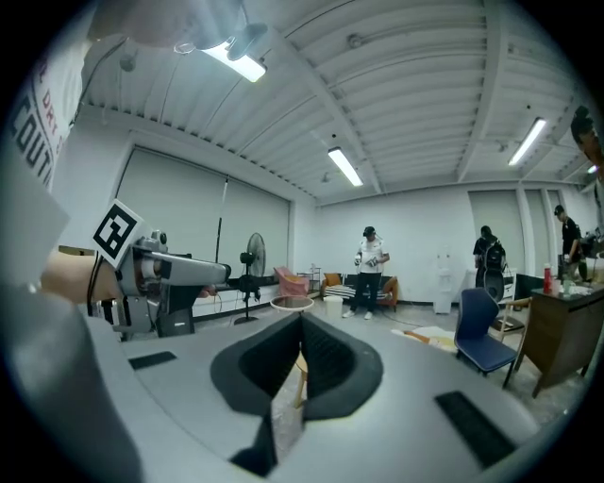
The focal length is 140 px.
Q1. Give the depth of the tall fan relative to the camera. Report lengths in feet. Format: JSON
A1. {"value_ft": 7.0}

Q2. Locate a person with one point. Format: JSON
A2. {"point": [369, 273]}

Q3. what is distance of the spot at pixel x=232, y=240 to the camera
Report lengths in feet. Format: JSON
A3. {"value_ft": 8.5}

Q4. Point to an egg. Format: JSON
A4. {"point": null}

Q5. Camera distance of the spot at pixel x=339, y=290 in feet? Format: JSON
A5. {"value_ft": 10.4}

